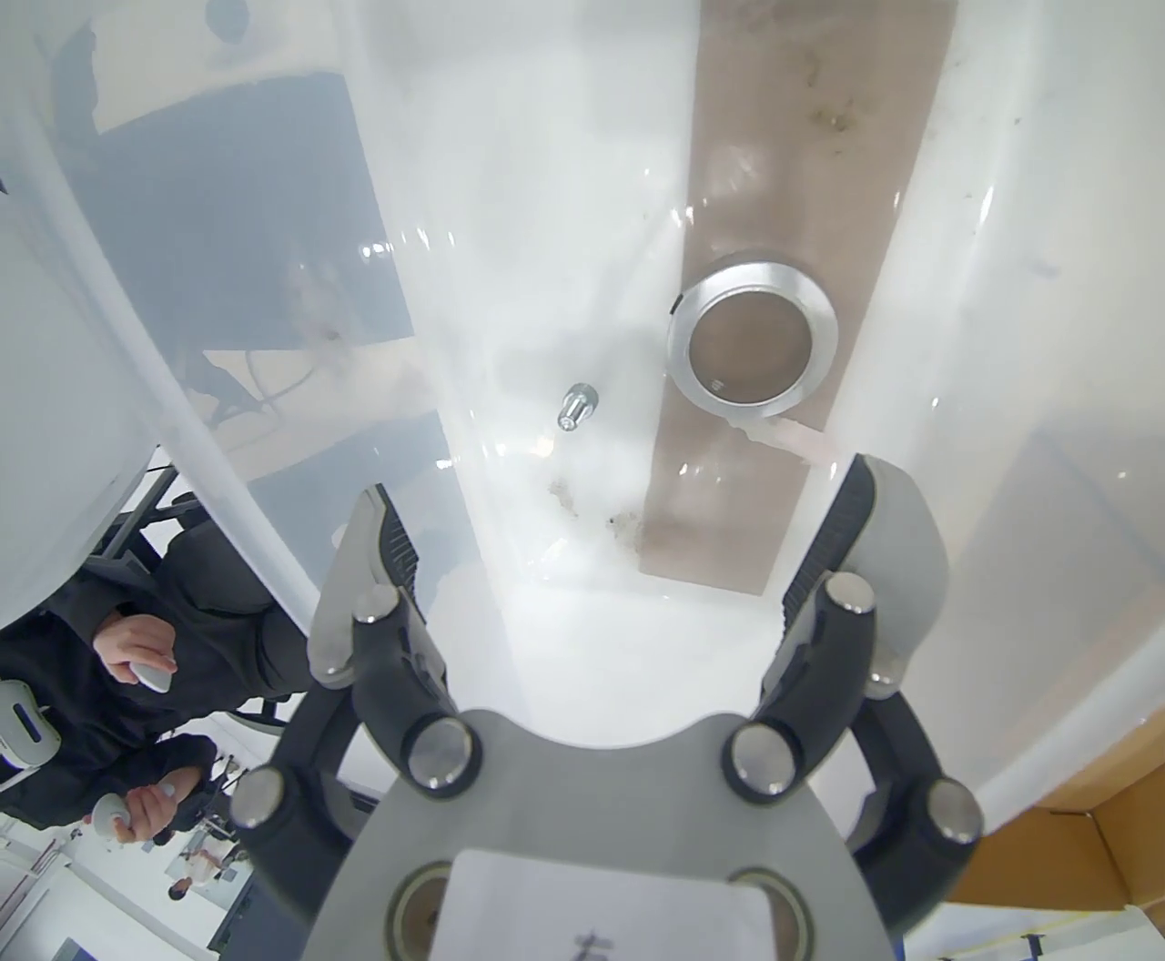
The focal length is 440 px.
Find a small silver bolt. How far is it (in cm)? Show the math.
Position in the image: (577, 404)
Endpoints: (561, 430), (591, 385)
Apparent size = √((591 - 561)² + (430 - 385)²) = 54 px
Real size ≈ 2.0 cm
Depth = focal length × real size / apparent size = 440 × 2.0 / 54 = 16.3 cm
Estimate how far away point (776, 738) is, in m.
0.06
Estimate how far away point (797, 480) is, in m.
0.17
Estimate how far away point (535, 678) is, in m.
0.32
